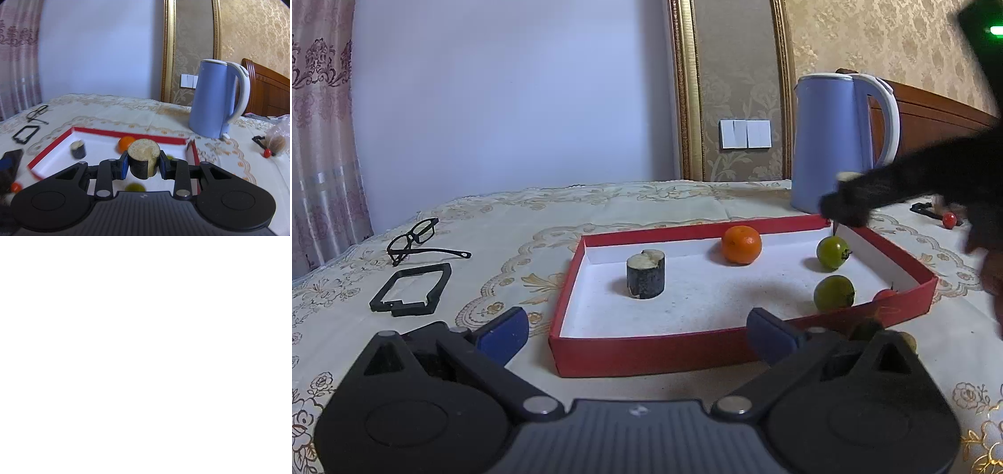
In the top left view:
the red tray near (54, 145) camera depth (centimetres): 27.2
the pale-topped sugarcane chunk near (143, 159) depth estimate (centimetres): 11.7
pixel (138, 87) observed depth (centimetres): 101.8
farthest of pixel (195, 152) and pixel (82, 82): pixel (82, 82)
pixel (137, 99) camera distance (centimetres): 72.3
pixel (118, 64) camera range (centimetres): 96.5
